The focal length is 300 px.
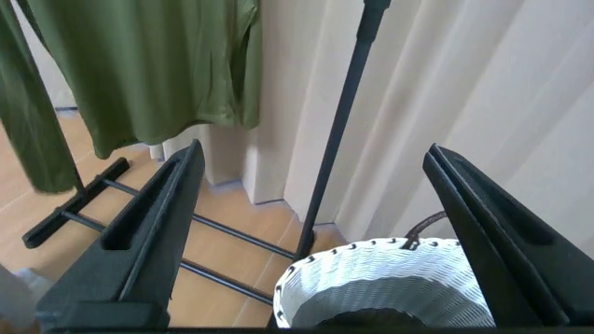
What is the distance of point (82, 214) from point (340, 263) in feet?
2.73

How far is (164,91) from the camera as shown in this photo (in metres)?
0.68

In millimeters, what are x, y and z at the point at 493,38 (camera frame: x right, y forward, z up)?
(392, 595, 255)

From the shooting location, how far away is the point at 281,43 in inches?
28.81

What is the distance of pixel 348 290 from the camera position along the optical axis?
576mm

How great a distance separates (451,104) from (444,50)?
0.13m

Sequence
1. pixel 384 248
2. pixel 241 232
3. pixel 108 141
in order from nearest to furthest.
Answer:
pixel 384 248, pixel 108 141, pixel 241 232

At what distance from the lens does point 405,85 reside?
27.69 inches

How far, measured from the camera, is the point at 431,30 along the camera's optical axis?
24.30 inches

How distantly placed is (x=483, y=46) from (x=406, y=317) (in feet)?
2.00

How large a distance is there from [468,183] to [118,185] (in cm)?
106.0

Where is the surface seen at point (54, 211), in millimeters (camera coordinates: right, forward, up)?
(-732, 895, -134)

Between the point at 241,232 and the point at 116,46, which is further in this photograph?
the point at 241,232

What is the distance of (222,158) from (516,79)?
0.83 meters

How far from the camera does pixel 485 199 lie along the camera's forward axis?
128mm

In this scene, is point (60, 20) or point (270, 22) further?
point (270, 22)

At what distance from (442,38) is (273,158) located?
1.863ft

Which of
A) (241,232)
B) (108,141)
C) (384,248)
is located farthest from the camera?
(241,232)

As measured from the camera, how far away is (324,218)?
3.417 ft

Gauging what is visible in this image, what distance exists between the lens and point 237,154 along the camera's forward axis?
1.03 m

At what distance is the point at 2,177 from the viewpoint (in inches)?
37.54

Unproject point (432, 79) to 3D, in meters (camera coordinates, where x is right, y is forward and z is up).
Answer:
(0.308, 0.682, 0.197)

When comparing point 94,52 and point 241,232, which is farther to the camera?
point 241,232
